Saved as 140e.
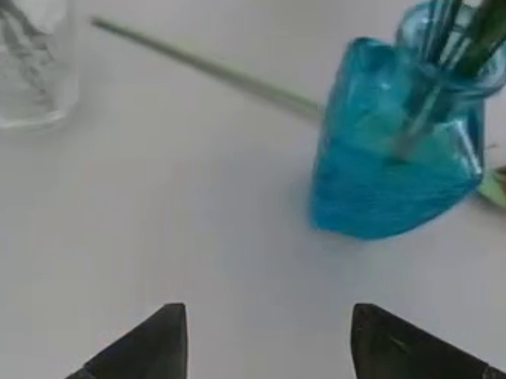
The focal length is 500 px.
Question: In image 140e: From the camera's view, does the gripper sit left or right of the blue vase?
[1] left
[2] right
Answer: [1]

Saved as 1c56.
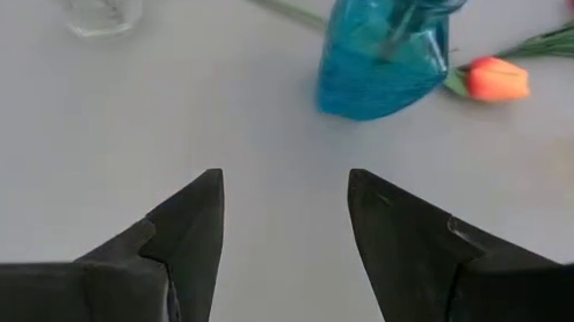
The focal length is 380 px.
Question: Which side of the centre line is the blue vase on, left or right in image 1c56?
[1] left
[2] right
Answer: [2]

